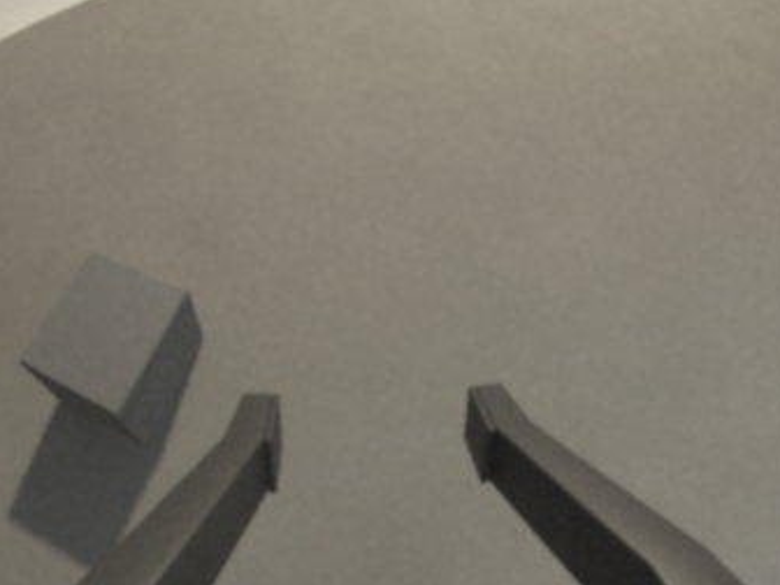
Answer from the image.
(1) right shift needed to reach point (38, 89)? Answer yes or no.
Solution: No.
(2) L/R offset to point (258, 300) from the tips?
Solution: Left: 0.046 m.
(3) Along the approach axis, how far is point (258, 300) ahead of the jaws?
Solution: Approximately 0.146 m.
